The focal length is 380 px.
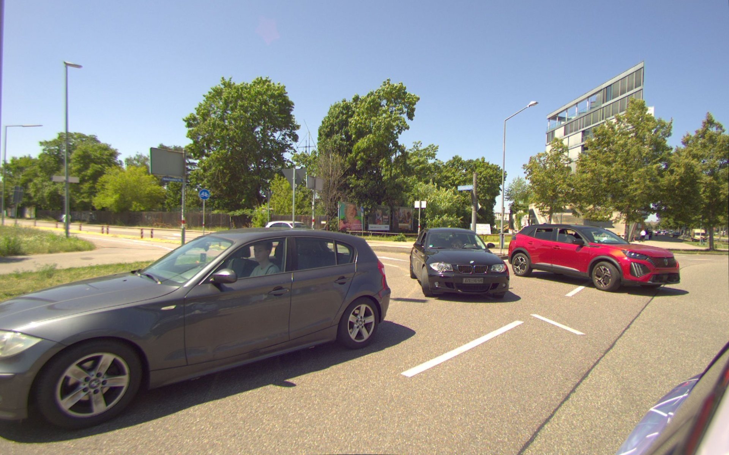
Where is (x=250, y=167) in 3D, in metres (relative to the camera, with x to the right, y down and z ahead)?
(-14.71, -7.24, 50.81)

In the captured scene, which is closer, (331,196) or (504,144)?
(504,144)

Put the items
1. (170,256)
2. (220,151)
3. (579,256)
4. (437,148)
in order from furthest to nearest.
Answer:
1. (437,148)
2. (220,151)
3. (579,256)
4. (170,256)

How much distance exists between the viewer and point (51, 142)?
6388 cm

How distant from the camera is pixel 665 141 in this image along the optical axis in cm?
3146

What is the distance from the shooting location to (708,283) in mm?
10072

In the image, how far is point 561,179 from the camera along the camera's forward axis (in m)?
29.9

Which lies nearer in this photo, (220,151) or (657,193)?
(657,193)

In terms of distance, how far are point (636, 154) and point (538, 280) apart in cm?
2835

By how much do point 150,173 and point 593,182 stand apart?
3430cm

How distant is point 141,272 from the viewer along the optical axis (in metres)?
3.81

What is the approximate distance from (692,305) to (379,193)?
32.5m

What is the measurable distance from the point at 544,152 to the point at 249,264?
105ft

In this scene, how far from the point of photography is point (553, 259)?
10.2m

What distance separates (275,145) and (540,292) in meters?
49.7

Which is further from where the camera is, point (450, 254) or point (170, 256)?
point (450, 254)

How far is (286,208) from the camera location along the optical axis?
3904 centimetres

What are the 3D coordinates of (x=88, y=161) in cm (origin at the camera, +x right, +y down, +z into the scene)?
(-4078, -895, 5670)

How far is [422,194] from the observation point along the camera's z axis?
153 ft

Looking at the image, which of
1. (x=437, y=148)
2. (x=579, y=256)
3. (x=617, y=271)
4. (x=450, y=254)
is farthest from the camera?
(x=437, y=148)

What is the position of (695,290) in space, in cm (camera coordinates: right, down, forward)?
(778, 150, 873)

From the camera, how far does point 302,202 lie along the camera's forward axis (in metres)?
40.6

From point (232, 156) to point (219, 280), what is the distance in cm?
5374
